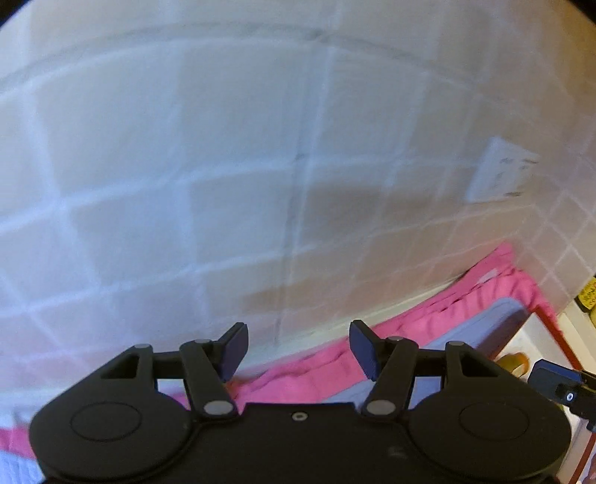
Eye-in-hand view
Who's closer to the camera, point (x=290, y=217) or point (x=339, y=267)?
point (x=290, y=217)
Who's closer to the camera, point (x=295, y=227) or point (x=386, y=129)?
point (x=386, y=129)
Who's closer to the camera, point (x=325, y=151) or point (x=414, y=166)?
point (x=325, y=151)
